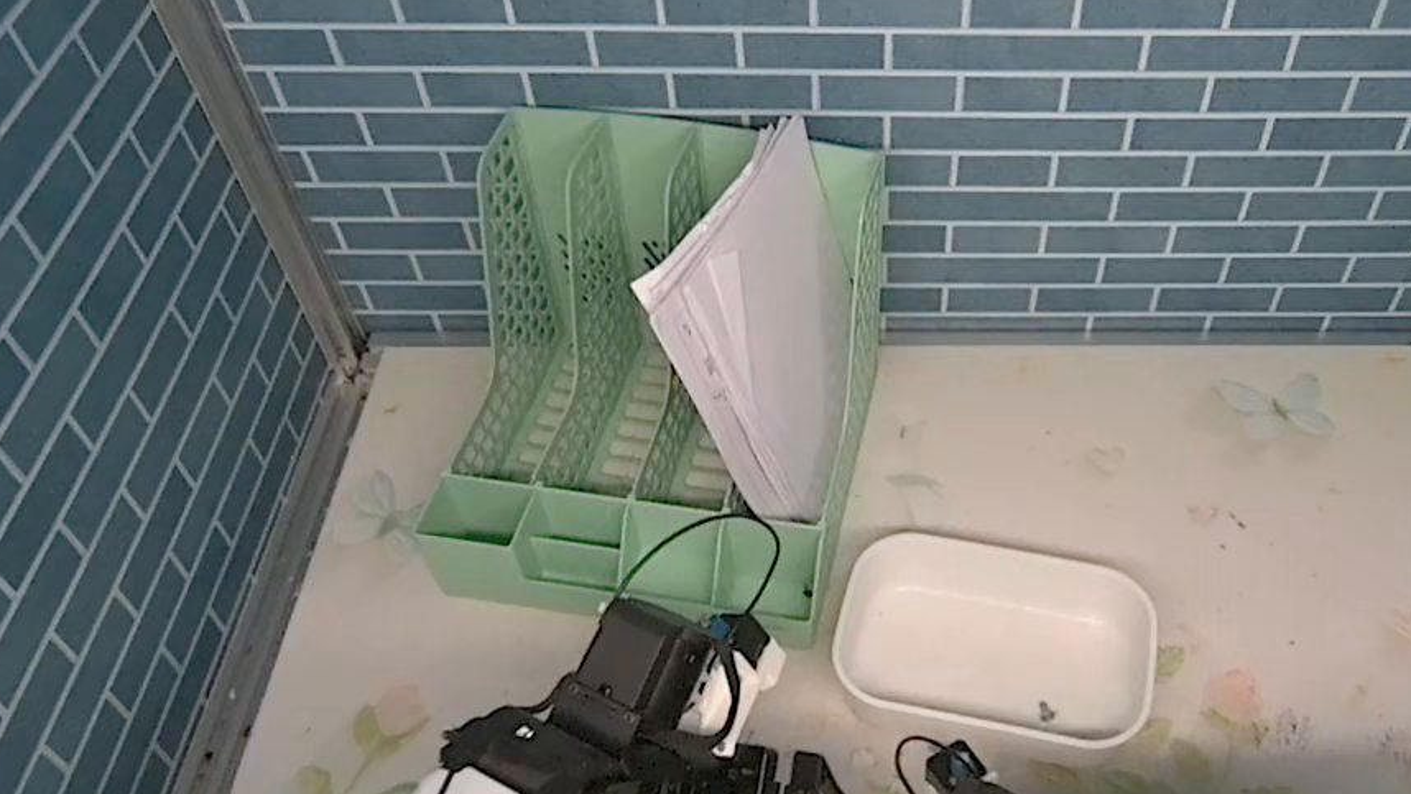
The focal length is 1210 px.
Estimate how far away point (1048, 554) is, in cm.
100.4
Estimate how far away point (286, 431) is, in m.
1.17
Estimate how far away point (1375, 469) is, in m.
1.14
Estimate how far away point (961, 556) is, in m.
1.00
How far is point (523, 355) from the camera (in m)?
1.12
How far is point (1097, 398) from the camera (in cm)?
118.3
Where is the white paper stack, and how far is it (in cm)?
(752, 309), 92.7 cm
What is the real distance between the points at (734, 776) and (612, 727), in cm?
11.8
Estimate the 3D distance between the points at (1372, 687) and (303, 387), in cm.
102.7
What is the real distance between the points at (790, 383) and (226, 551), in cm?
52.5
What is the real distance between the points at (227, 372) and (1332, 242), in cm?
102.7
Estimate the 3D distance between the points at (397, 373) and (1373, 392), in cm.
97.7
